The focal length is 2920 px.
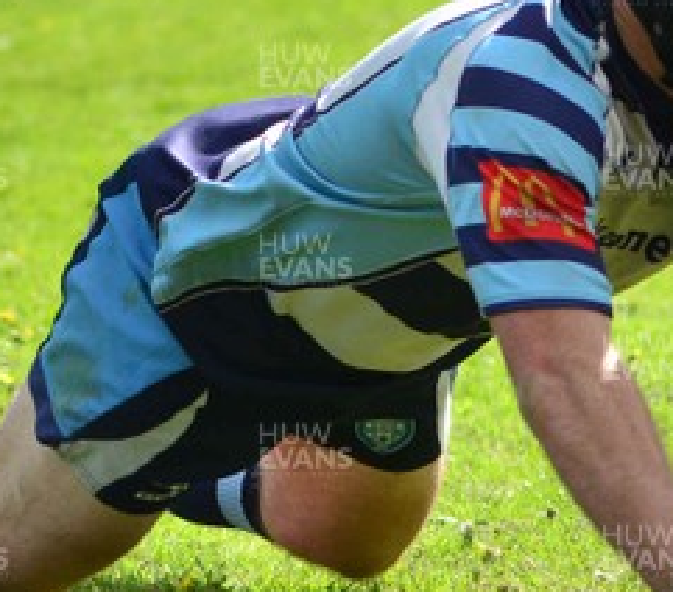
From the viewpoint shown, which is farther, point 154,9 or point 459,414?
point 154,9

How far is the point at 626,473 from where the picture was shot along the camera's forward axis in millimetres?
4147

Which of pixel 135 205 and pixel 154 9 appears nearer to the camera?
pixel 135 205

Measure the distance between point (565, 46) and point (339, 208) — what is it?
21.5 inches

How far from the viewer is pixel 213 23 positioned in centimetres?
1455

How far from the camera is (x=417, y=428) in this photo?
5.27m

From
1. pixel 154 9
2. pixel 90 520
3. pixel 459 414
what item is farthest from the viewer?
pixel 154 9

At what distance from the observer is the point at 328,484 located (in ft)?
17.9

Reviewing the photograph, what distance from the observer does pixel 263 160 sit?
4.83 metres

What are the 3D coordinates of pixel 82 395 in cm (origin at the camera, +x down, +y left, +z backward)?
(17, 43, -499)

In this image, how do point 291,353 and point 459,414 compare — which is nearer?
point 291,353

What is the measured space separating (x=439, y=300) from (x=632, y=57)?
1.97 ft

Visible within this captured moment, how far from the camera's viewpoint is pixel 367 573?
5584 millimetres

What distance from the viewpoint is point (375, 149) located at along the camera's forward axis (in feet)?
15.1

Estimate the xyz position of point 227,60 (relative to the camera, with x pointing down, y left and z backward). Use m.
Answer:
(-1.06, 0.49, -13.13)

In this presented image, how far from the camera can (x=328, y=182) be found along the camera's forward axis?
15.4ft

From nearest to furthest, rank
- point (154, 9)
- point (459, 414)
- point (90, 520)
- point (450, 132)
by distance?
point (450, 132), point (90, 520), point (459, 414), point (154, 9)

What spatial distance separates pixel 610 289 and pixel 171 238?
86cm

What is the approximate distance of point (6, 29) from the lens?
1432cm

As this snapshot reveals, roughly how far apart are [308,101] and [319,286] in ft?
1.44

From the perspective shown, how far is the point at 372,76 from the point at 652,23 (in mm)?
509

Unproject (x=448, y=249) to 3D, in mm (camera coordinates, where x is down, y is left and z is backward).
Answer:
(-73, -178, -4658)

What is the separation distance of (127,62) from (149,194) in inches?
318
